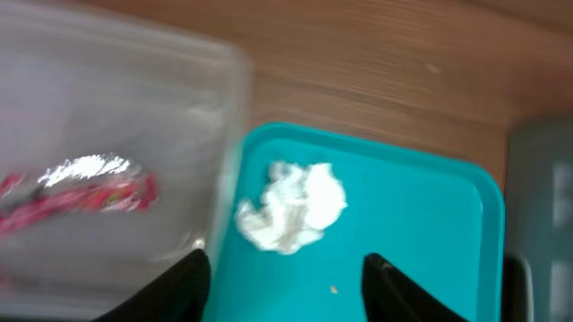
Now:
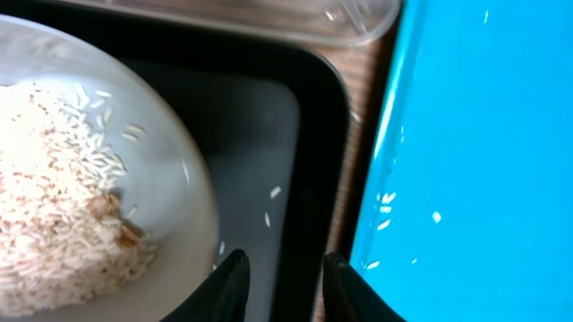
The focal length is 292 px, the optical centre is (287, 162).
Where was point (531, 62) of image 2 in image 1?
[288, 285]
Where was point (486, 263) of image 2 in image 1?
out of view
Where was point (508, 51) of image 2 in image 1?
[274, 280]
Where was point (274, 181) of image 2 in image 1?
out of view
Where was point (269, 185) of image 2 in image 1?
out of view
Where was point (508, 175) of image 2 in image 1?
out of view
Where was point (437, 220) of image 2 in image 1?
out of view
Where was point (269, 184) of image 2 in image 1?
out of view
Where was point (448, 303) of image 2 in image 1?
out of view
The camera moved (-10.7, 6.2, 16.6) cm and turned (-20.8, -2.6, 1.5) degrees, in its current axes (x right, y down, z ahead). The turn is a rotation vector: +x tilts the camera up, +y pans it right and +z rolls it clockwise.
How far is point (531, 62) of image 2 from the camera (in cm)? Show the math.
In image 1: (288, 285)
Lens distortion: small
Without the rotation = (288, 285) rotated by (20.8, 2.6, -1.5) degrees = (302, 172)
Shift in x = 302 − 531 = -229 px
Pixels from centre = 302 − 287 = 15 px
Depth = (focal length × move right − pixels from centre × move ahead) ÷ shift = (292 × (-10.7) − 15 × 16.6) ÷ (-229) = (-3124.4 − 249) ÷ (-229) = -3373.4 ÷ (-229) = 14.7 cm
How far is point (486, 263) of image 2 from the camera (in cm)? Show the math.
In image 1: out of view, so can't triangulate
Depth by eye ≈ 16.8 cm
